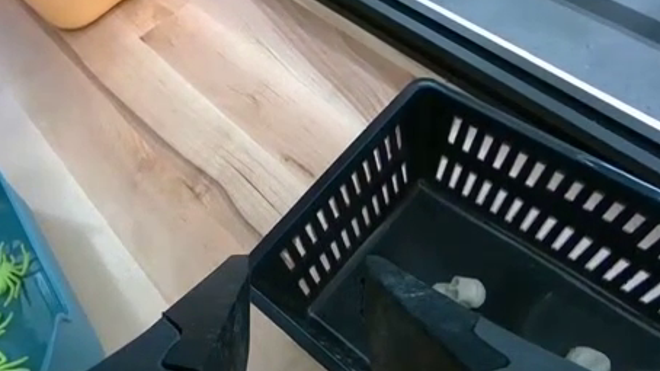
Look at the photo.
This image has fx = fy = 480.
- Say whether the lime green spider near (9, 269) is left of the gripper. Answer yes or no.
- Yes.
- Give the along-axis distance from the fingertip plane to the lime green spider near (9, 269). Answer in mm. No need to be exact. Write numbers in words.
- One hundred thirteen millimetres.
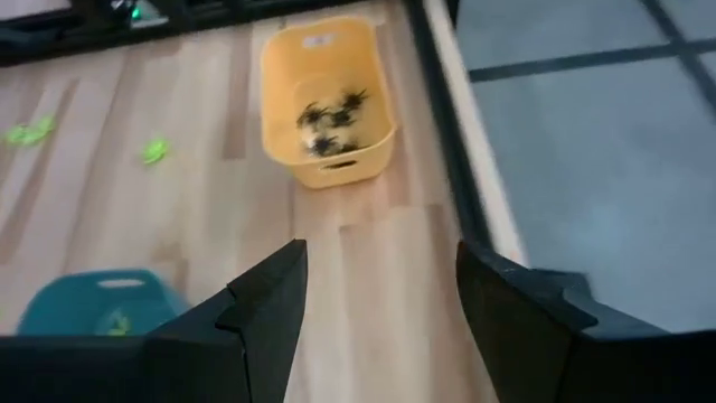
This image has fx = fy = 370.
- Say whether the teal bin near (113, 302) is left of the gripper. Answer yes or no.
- Yes.
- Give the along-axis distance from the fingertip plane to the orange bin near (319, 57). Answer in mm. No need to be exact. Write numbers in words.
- Two hundred ninety-three millimetres.
